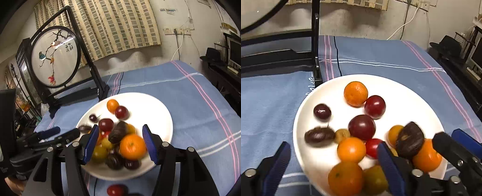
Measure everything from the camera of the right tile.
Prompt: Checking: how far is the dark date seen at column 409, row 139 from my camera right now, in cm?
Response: 16.5cm

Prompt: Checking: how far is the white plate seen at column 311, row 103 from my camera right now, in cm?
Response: 22.1cm

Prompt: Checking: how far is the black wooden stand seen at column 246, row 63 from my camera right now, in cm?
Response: 24.1cm

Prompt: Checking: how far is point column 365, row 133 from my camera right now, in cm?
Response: 19.2cm

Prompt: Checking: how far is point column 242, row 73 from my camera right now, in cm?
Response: 24.6cm

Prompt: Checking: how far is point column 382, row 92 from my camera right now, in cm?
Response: 29.7cm

